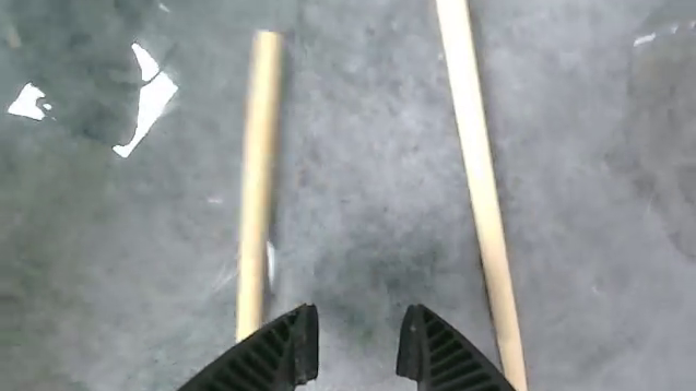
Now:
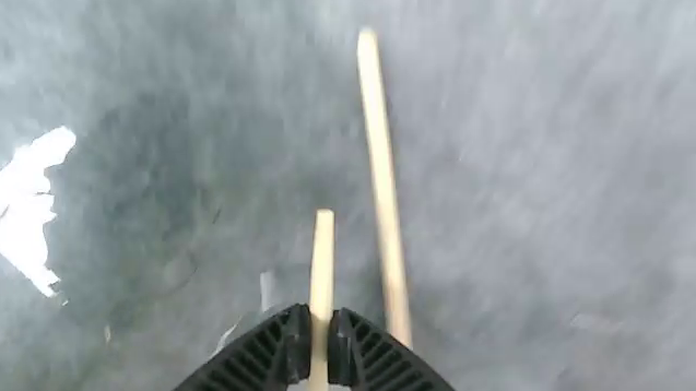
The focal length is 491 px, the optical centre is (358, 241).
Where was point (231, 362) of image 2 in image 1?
on the gripper
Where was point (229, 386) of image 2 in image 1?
on the gripper
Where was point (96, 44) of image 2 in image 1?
out of view
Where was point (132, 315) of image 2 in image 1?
[32, 4]
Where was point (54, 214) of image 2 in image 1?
out of view
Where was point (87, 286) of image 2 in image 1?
out of view
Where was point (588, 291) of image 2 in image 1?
out of view
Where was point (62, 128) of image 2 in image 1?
out of view
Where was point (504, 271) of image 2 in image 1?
out of view
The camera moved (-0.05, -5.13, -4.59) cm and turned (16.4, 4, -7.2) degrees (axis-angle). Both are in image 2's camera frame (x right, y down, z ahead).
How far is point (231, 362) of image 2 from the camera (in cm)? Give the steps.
Same point in image 1: it moves with the camera, so can't triangulate
Depth ≈ 10.3 cm
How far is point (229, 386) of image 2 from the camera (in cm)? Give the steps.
Same point in image 1: it moves with the camera, so can't triangulate
Depth ≈ 9.8 cm
